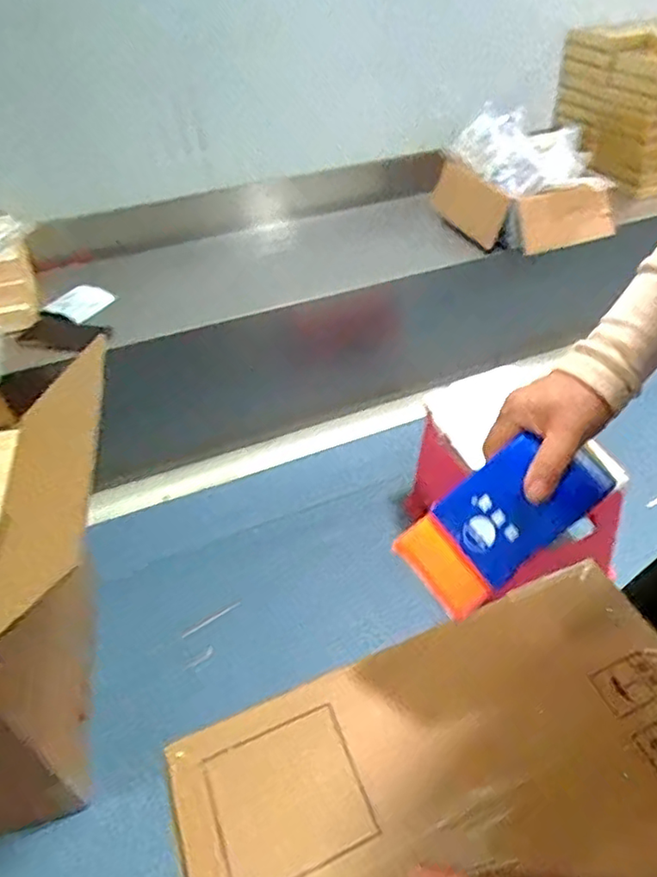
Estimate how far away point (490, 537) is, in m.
0.42
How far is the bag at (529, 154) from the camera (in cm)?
142.0
